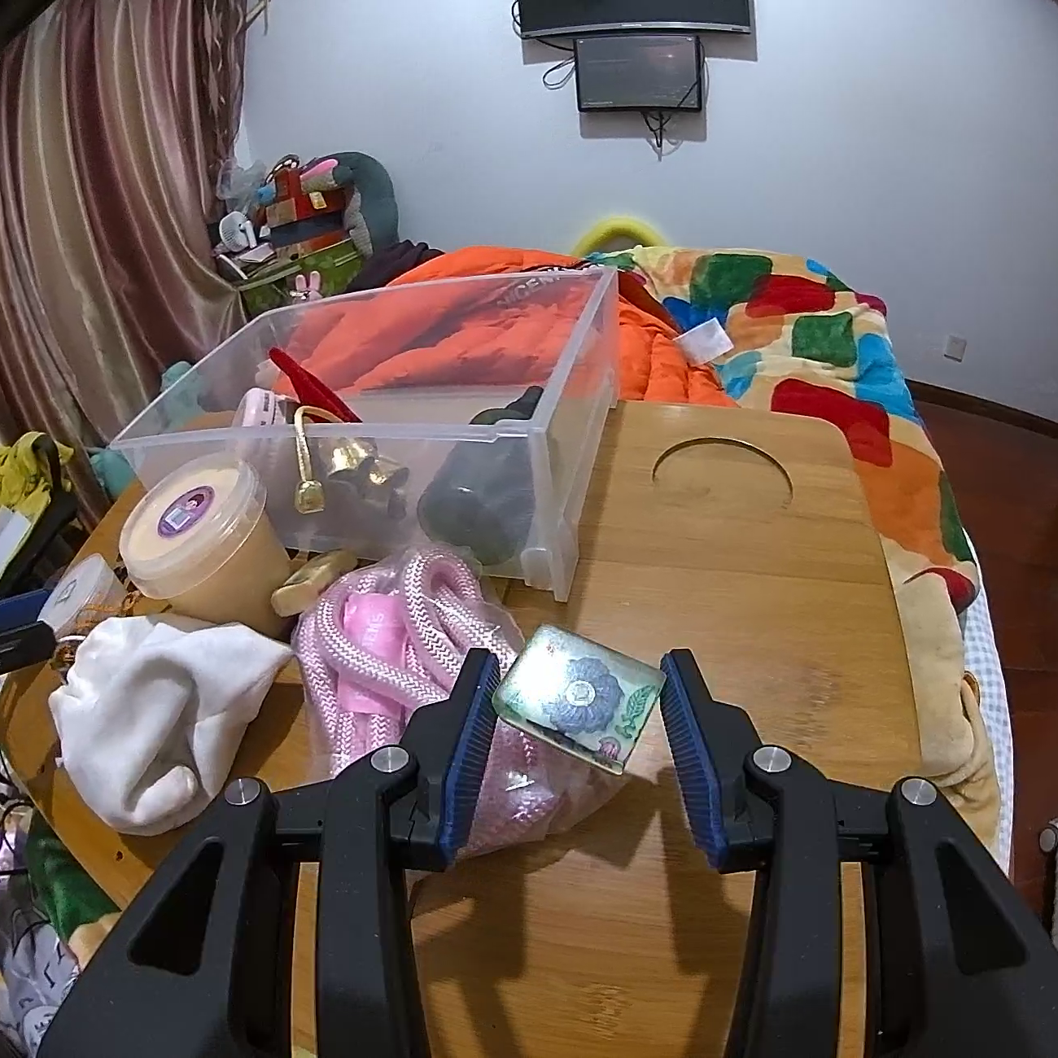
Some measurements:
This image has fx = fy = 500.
Measured from the camera, the closer of the patchwork blanket @ (811, 343) and the purple label is the purple label.
The purple label @ (187, 509) and the white cloth @ (156, 703) are 3 in apart.
Taking depth into account, the blue flower @ (590, 696) and the patchwork blanket @ (811, 343) are 26 in apart.
